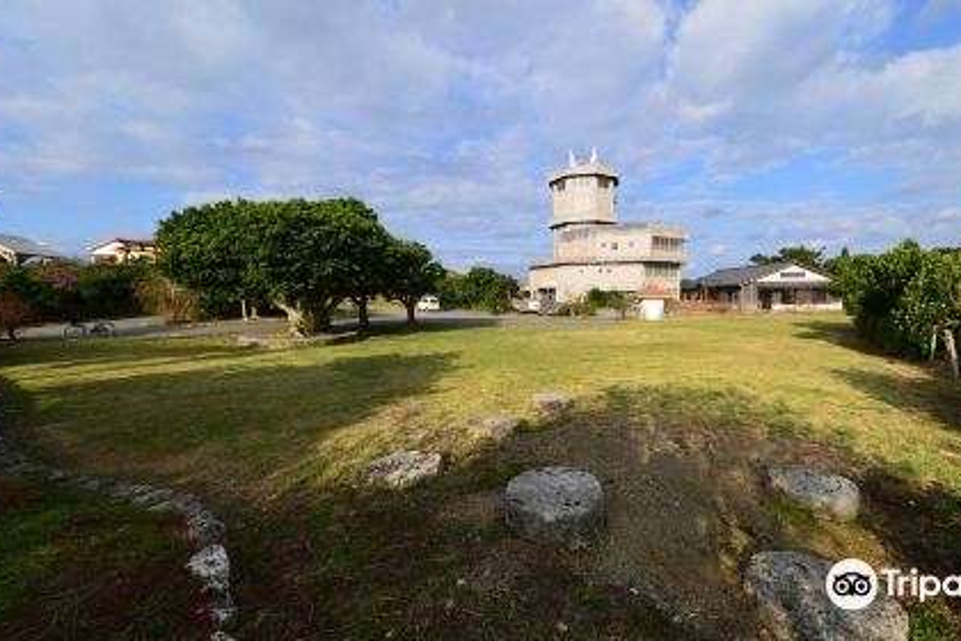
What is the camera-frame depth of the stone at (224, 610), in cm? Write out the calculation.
Opposite edges: (217, 592), (217, 624)
Actual span parallel to the image plane: about 23.8 cm
Apparent span = 624 - 592 = 32 px
Focal length: about 510 px
Depth = focal length * actual span / apparent span = 510 * 23.8 / 32 = 379.3 cm
